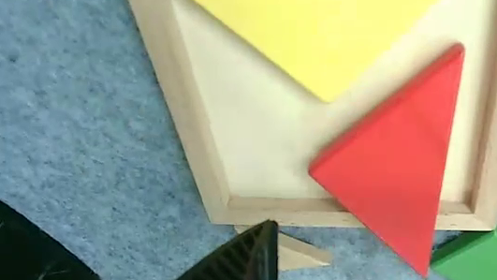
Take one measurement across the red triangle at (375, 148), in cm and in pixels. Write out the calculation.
Physical size ≈ 4.2 cm
Endpoints: (330, 141), (445, 161)
Size in pixels = √((445 − 330)² + (161 − 141)²) = 117 px
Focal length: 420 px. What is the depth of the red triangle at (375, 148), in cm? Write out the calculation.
Distance from the camera = focal length × physical size / size in pixels = 420 × 4.2 / 117 = 15.1 cm
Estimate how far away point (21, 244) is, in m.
0.225
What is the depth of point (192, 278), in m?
0.096
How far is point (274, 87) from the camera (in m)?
0.149
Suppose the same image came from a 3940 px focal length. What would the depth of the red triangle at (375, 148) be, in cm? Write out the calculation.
Distance from the camera = focal length × physical size / size in pixels = 3940 × 4.2 / 117 = 141.4 cm
